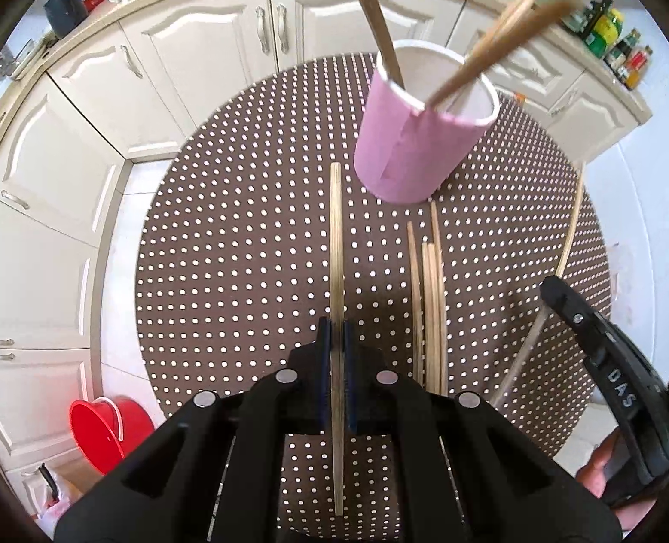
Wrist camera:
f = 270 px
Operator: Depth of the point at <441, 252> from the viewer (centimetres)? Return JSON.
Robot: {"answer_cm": 20.5}
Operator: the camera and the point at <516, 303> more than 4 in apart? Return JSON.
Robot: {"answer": true}
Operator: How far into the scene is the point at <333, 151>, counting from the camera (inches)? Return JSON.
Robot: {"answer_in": 8.5}
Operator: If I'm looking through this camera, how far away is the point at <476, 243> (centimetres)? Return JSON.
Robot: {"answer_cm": 20.8}
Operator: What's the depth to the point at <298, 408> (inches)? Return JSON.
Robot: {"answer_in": 2.7}
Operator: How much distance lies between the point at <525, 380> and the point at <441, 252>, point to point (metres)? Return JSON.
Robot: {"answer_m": 0.152}
